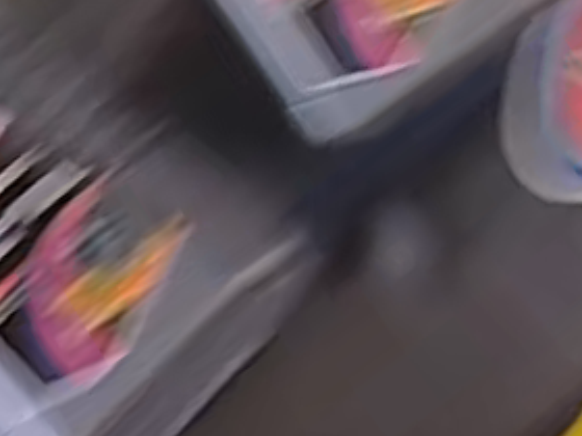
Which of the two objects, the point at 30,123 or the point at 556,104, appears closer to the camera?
the point at 30,123

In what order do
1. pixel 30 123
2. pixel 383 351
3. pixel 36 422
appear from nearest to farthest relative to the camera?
pixel 36 422
pixel 30 123
pixel 383 351

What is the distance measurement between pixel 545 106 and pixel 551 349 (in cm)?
10.5

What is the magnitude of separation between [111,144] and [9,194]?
0.136 feet

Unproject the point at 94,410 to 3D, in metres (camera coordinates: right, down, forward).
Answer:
(-0.065, 0.064, 0.406)

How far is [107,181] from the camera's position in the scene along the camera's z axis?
439 mm

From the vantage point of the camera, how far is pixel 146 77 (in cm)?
53.3

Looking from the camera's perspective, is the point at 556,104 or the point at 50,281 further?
the point at 556,104

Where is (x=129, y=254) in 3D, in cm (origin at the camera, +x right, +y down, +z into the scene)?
(-5.7, 1.3, 43.0)

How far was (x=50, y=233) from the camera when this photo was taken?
1.423 feet

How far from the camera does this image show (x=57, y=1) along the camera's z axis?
57.8 cm

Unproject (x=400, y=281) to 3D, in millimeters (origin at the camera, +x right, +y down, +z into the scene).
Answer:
(45, 26, 504)

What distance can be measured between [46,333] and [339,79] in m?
0.144

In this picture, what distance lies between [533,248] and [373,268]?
7.0cm

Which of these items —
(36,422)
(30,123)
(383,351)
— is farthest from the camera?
(383,351)

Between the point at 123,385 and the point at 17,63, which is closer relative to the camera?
the point at 123,385

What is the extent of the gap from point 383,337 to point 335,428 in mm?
48

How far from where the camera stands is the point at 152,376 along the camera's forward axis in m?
0.416

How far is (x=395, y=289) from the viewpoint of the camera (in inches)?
19.86

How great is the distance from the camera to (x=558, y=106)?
53.1cm

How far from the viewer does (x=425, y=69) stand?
455 mm

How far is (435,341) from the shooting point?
513 millimetres
